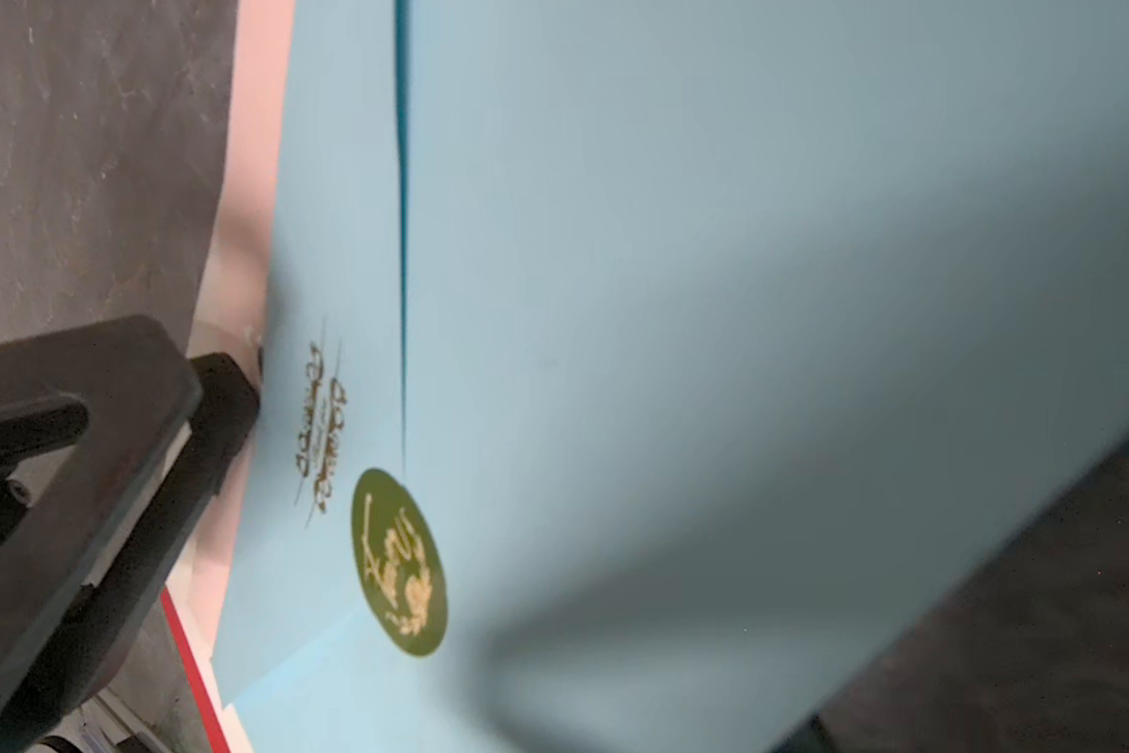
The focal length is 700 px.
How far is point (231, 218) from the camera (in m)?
0.145
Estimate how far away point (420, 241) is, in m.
0.098
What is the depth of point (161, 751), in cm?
33.6
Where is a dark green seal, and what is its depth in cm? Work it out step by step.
Location: (399, 564)
Opposite edges: (369, 469), (425, 655)
Apparent span = √((425 − 369)² + (655 − 469)²) = 194 px
Physical span ≈ 3.3 cm
Depth = focal length × physical span ÷ apparent span = 700 × 3.3 ÷ 194 = 11.9 cm
